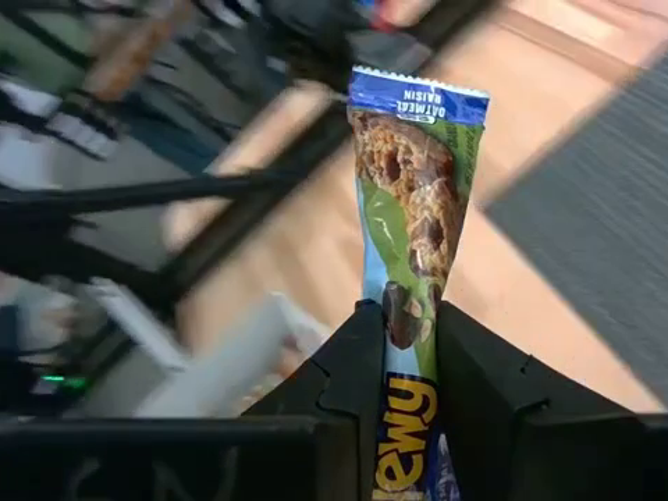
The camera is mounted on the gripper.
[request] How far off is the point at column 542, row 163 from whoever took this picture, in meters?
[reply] 0.374
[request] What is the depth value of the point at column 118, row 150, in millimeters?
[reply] 1622
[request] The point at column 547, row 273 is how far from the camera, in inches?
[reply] 13.1
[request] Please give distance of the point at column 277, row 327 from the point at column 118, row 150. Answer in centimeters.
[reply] 145.2
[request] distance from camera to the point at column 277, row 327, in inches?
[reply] 16.2
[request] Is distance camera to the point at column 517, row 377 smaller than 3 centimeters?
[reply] No
